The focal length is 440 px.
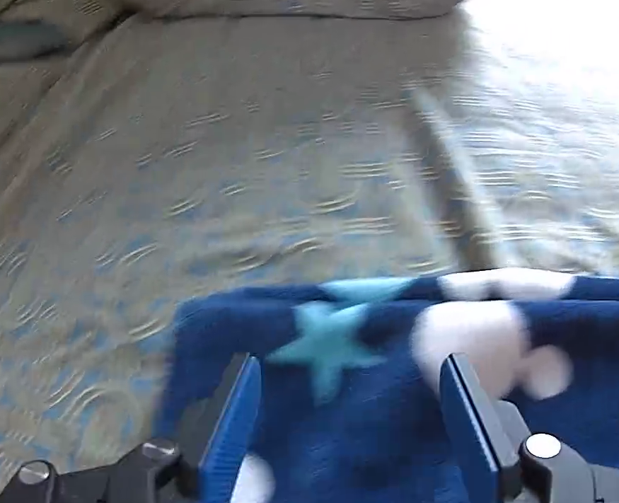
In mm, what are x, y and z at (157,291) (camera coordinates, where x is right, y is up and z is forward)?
(-107, -27, 294)

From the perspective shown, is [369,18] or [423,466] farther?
[369,18]

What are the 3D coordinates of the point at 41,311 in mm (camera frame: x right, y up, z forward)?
(-209, -45, 291)

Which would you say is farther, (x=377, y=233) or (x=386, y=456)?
(x=377, y=233)

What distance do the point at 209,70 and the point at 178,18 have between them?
23.4cm

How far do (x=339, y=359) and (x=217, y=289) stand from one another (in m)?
0.107

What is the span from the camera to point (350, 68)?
46.3 cm

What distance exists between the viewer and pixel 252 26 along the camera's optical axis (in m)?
0.573

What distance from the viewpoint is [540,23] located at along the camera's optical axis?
1.825 feet

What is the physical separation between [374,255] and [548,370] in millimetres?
141

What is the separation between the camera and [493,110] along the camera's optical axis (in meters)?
0.401

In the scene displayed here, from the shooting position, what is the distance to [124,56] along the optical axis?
21.58 inches

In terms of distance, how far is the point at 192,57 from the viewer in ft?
1.718

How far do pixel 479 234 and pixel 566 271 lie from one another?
2.78 inches

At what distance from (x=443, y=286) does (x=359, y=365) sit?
6.9 cm

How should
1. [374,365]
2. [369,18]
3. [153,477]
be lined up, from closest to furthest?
1. [153,477]
2. [374,365]
3. [369,18]

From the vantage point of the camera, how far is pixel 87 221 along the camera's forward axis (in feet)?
1.135

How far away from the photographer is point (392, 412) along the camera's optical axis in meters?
0.199

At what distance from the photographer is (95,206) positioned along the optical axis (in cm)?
35.7

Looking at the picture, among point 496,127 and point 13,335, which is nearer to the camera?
point 13,335

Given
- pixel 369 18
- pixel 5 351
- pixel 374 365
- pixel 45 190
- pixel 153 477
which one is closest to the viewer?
pixel 153 477

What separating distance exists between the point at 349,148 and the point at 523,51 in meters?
0.322

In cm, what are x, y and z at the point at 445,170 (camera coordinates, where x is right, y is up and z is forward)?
(10.9, 6.6, 33.7)
